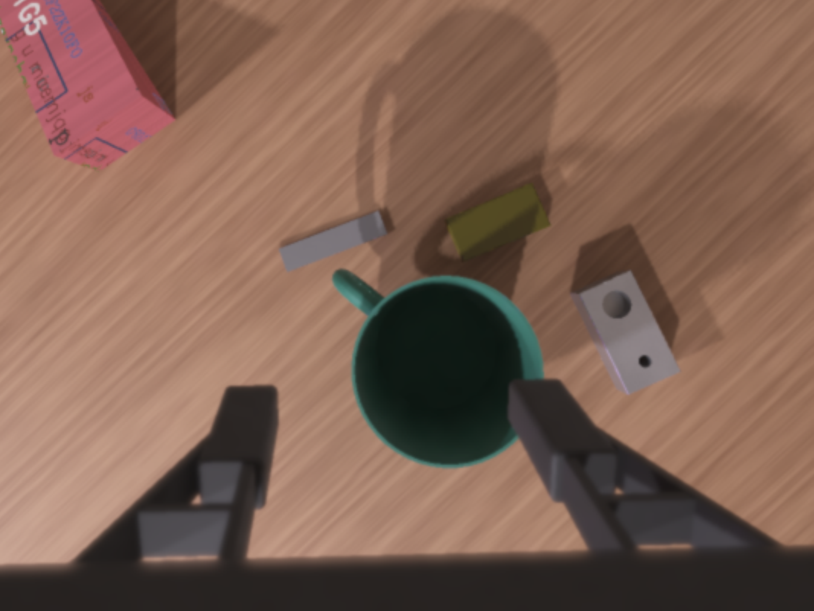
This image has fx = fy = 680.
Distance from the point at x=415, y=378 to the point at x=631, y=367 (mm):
121
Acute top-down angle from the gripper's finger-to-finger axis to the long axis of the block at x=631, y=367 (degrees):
66
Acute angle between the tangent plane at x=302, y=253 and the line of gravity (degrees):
90
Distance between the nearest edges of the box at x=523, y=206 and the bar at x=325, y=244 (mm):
35
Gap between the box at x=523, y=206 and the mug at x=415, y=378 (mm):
16
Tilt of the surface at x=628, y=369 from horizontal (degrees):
0
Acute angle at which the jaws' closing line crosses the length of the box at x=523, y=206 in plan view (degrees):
21
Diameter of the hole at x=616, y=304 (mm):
16
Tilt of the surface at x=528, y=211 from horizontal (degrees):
0
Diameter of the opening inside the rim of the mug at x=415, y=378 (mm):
82
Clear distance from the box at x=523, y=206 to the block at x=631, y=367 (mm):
41
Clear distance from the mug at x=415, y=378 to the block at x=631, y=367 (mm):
48
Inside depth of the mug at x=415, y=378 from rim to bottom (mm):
104
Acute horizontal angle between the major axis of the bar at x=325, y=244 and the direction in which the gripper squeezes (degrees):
19
